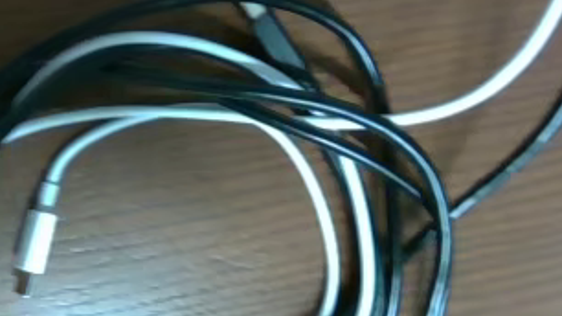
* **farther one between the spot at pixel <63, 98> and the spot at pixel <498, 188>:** The spot at pixel <498, 188>
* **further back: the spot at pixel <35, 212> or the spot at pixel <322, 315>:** The spot at pixel <322, 315>
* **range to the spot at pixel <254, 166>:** 18.1 cm
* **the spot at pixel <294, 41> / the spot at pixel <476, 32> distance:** 6.1 cm
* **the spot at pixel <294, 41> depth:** 18.5 cm
